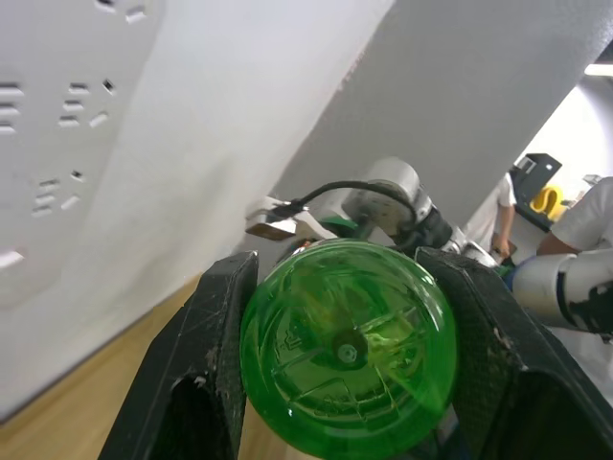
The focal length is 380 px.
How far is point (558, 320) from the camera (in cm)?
35.5
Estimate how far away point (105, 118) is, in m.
0.157
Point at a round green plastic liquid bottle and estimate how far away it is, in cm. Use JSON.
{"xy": [350, 354], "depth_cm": 7.7}
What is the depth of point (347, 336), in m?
0.078
